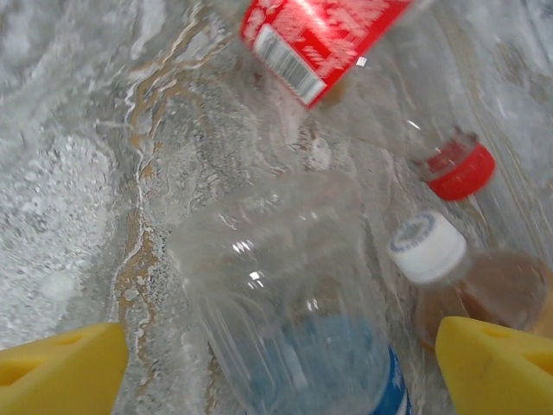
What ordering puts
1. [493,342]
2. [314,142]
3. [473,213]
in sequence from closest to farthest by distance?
[493,342]
[314,142]
[473,213]

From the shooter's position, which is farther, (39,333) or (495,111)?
(495,111)

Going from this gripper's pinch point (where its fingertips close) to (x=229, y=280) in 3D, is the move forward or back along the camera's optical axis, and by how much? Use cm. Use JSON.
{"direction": "forward", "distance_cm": 6.6}

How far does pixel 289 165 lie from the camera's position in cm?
17.4

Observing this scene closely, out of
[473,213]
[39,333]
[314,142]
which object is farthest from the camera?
[473,213]

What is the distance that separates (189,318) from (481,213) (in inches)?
7.09

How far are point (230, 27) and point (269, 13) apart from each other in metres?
0.05

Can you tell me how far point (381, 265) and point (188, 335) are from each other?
105 millimetres

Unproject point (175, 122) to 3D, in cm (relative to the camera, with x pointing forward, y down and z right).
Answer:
(16.0, -4.1, -4.8)

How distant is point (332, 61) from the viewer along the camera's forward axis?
129 millimetres

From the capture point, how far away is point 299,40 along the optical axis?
13.0 centimetres

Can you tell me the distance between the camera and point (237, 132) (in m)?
0.17

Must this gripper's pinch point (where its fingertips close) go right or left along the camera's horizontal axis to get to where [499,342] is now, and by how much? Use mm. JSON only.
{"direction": "right", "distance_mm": 47}

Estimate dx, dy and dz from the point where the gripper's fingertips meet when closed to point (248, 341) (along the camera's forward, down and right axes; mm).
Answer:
(62, 27, -15)

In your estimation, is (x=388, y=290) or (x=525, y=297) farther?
(x=388, y=290)

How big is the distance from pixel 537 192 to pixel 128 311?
0.26m

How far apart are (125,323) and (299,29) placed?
14.0 centimetres

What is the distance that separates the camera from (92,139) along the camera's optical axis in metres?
0.15

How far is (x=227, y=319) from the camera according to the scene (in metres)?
0.16

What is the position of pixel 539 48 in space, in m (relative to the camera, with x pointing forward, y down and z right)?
(0.237, -0.113, 0.186)

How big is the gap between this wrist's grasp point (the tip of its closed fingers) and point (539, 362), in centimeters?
5.9

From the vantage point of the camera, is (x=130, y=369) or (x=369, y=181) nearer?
(x=130, y=369)

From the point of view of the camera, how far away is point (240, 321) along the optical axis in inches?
6.20

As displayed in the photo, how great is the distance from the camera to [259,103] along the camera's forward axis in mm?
173

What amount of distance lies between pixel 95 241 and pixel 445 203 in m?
0.19

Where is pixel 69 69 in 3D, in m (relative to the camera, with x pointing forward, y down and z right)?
(0.149, -0.062, -0.093)

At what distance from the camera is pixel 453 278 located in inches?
5.59
